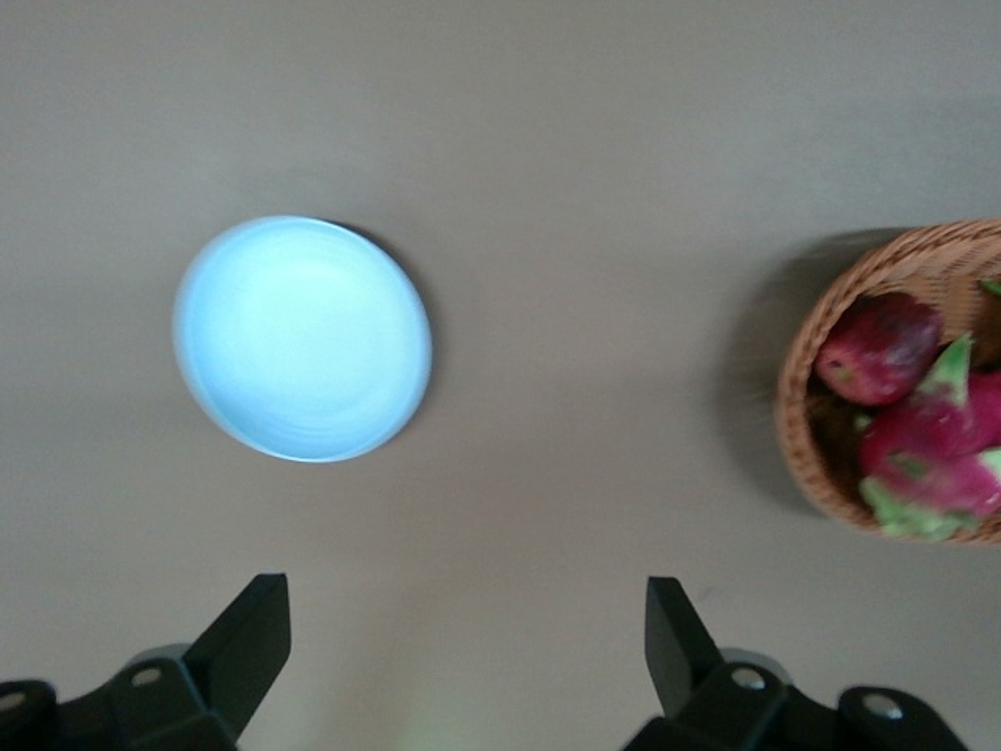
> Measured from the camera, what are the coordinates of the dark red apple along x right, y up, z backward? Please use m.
0.260, 0.021, -0.420
